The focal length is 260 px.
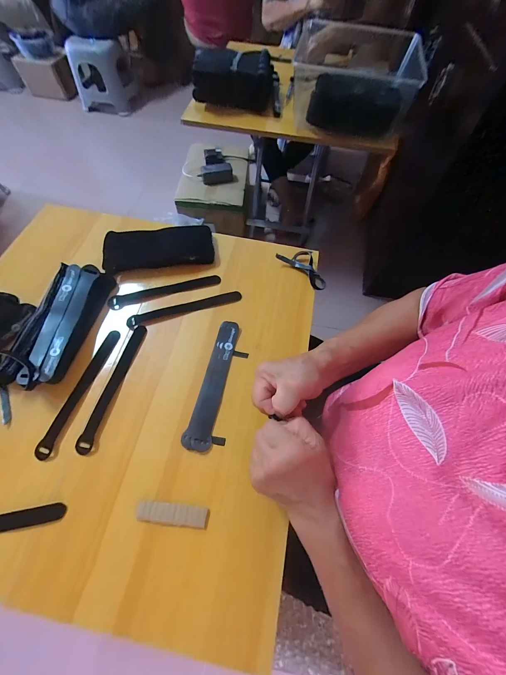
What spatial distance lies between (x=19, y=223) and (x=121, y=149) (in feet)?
2.15

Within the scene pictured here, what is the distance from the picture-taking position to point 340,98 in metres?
0.60

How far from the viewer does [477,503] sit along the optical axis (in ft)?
0.55

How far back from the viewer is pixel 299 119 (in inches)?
29.51

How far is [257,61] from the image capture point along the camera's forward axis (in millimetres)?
810

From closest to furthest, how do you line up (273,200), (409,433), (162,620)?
(409,433)
(162,620)
(273,200)

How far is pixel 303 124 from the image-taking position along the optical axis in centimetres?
74.1

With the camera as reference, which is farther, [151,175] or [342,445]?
[151,175]

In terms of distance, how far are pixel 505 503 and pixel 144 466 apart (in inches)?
14.06

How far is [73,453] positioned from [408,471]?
1.293ft

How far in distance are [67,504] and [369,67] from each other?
4.568 ft

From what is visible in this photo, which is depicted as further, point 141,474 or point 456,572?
point 141,474

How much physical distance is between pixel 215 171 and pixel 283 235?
38.2cm

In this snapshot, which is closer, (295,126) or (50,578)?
(50,578)

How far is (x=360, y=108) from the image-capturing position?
0.63 metres

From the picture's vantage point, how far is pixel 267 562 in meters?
0.30

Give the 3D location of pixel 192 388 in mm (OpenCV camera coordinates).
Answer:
(-90, 76, 390)

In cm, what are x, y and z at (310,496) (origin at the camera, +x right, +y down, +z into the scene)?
(5.5, 15.3, 25.0)

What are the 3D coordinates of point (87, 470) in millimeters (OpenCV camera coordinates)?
(-217, 174, 340)

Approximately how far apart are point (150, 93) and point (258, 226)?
1417mm

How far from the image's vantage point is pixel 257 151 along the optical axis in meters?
1.12

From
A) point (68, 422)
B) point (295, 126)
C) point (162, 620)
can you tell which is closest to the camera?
point (162, 620)

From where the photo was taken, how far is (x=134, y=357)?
419mm
